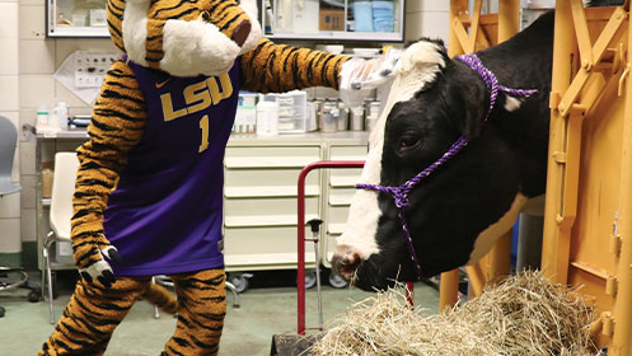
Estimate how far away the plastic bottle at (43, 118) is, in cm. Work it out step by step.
Opposite edges: (43, 106), (42, 129)
True span ≈ 14.3 cm
Span in pixels = √((43 - 42)² + (129 - 106)²) = 23 px
Focal length ≈ 920 px
Depth = focal length · true span / span in pixels = 920 · 14.3 / 23 = 572.0 cm
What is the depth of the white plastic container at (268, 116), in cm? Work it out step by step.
Opposite edges: (267, 95), (266, 137)
True span ≈ 25.6 cm
Span in pixels = √((267 - 266)² + (137 - 95)²) = 42 px
Depth = focal length · true span / span in pixels = 920 · 25.6 / 42 = 560.8 cm
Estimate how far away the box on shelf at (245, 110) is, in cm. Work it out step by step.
Opposite edges: (246, 92), (244, 134)
True span ≈ 25.9 cm
Span in pixels = √((246 - 244)² + (134 - 92)²) = 42 px
Depth = focal length · true span / span in pixels = 920 · 25.9 / 42 = 567.3 cm
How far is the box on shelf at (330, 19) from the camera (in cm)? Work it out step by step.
Opposite edges: (318, 19), (344, 19)
True span ≈ 16.8 cm
Span in pixels = 344 - 318 = 26 px
Depth = focal length · true span / span in pixels = 920 · 16.8 / 26 = 594.5 cm
